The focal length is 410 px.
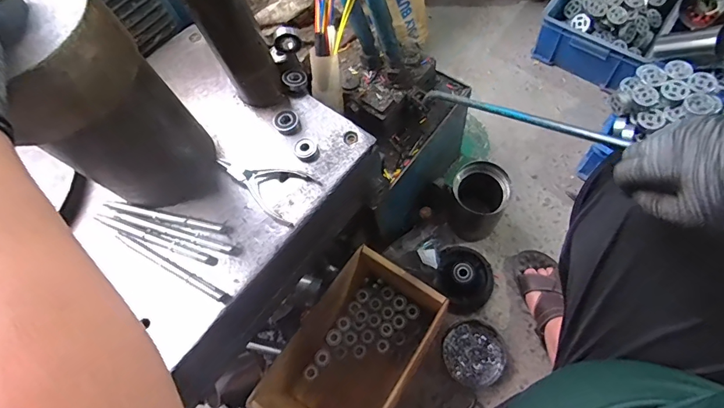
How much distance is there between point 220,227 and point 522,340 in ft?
2.168

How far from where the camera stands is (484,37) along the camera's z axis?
4.008 ft

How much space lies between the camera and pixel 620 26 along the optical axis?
0.980 meters

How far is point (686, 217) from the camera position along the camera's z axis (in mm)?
309

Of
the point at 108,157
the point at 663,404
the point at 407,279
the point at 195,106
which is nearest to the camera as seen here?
the point at 663,404

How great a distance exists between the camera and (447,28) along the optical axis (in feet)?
4.122

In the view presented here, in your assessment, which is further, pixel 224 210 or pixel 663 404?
pixel 224 210

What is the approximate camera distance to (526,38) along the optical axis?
3.936 feet

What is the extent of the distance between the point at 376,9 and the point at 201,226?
0.373 metres

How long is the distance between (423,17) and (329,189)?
82.8cm

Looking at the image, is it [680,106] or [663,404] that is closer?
[663,404]

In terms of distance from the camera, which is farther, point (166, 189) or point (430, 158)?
point (430, 158)

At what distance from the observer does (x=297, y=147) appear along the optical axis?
1.841ft

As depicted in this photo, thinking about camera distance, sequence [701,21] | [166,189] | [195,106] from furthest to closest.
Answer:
[701,21], [195,106], [166,189]

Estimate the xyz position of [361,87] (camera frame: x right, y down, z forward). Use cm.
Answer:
(0.1, -20.1, 69.6)

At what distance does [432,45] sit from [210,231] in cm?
93.1

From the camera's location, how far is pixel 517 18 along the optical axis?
122.4cm

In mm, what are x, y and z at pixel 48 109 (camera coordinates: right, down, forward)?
(-245, -76, 349)

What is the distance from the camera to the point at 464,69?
1.146 meters

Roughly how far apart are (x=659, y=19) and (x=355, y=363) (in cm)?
118.0

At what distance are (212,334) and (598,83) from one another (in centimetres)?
112.6

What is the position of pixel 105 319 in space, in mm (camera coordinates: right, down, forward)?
(-125, 56, 222)

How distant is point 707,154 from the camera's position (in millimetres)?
297
